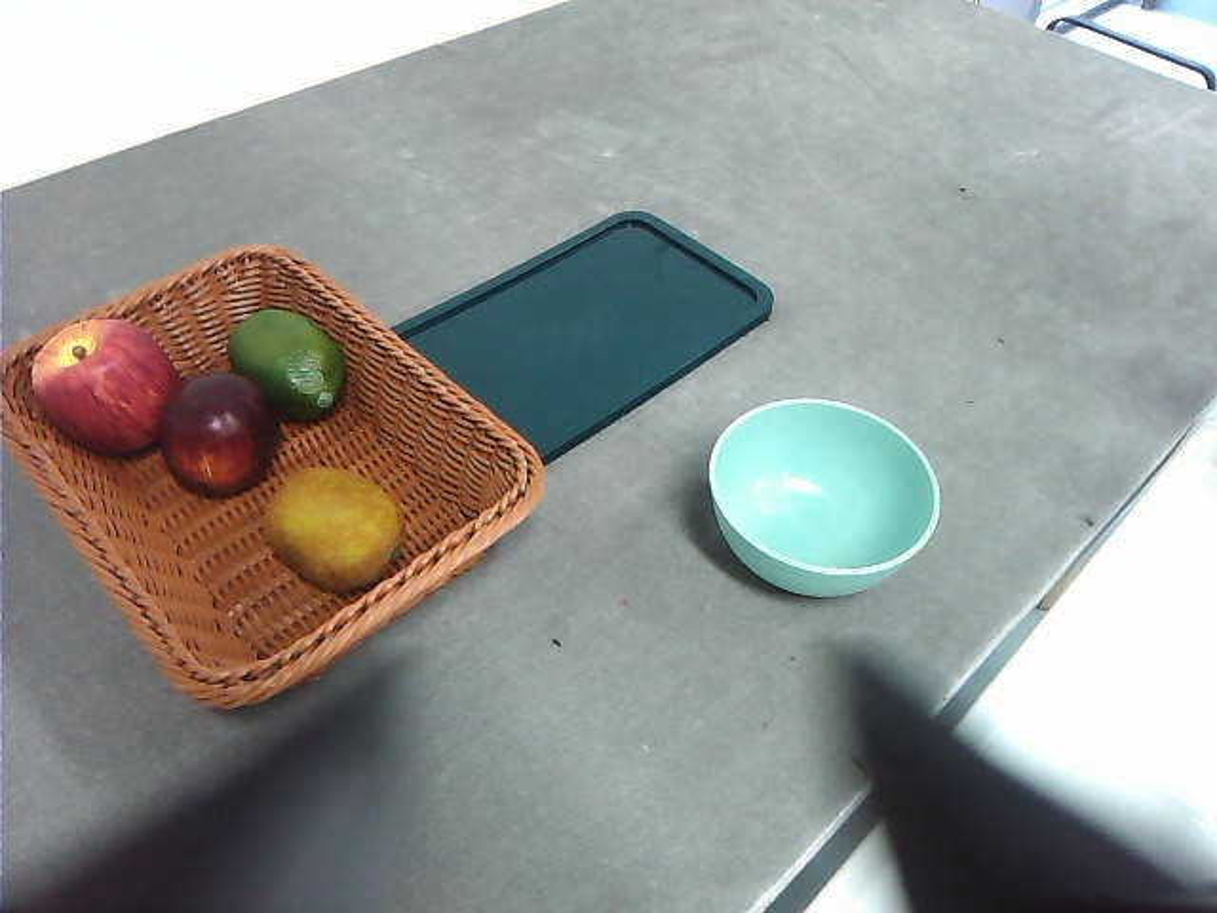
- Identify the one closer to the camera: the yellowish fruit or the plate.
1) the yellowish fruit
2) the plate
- 1
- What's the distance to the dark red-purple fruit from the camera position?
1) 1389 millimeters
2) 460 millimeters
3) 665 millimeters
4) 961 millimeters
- 2
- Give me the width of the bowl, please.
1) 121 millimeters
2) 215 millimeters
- 1
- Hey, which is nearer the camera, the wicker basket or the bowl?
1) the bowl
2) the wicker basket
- 2
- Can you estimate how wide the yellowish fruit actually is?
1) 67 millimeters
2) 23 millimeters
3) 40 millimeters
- 1
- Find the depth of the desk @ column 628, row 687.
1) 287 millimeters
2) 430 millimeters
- 2
